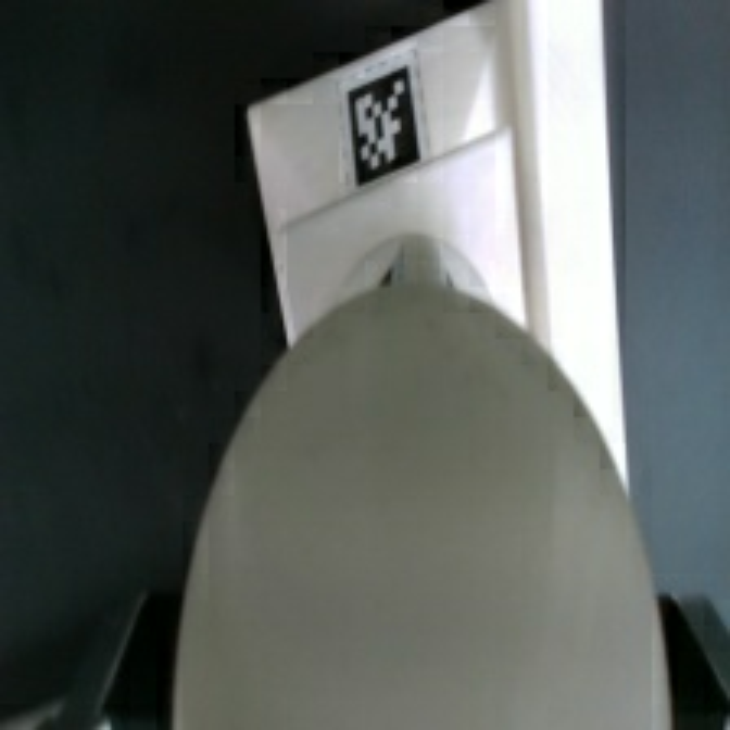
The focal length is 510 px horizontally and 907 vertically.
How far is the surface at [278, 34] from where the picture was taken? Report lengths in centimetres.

17.5

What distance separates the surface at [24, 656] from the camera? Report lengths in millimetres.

221

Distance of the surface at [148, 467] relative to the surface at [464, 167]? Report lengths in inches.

5.8

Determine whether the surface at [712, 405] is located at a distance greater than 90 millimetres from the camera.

yes

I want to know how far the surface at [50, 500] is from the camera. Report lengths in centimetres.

20.7

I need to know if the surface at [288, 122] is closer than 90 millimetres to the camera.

no

